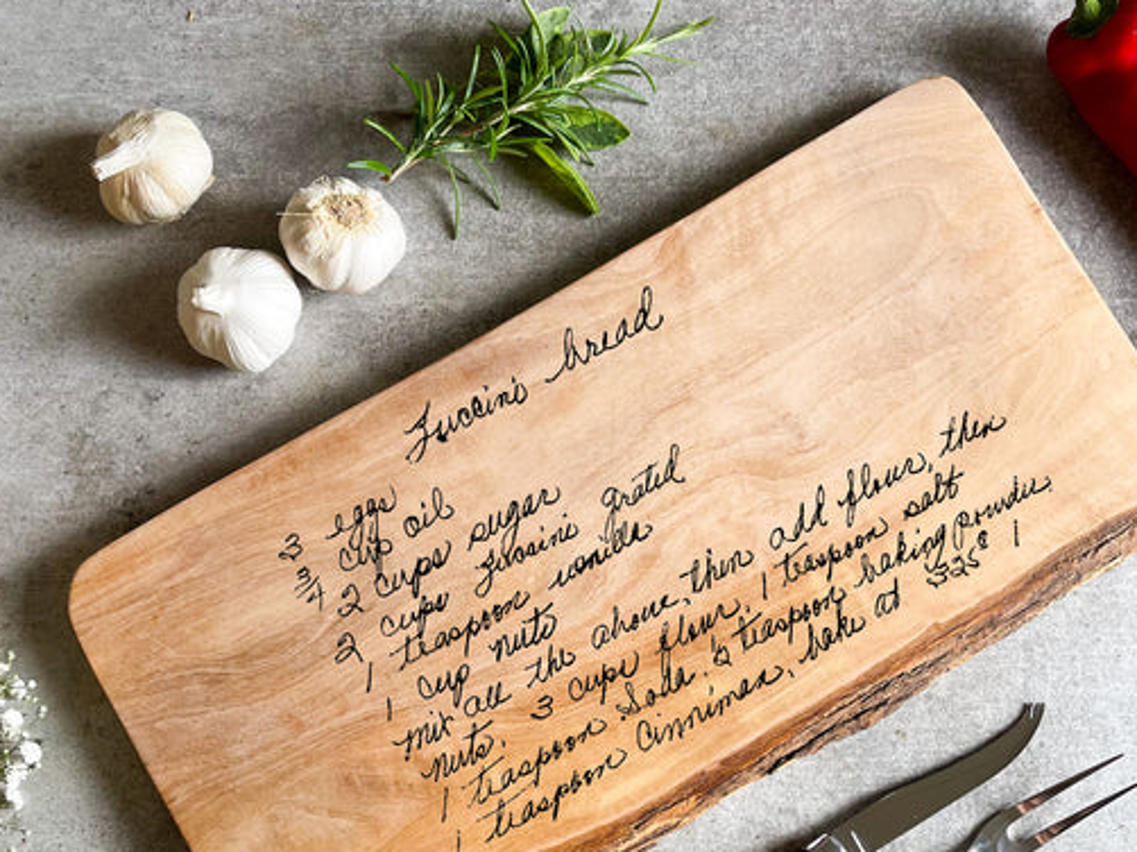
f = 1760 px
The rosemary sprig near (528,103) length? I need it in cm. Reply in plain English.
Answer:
I'd guess 16.4 centimeters.
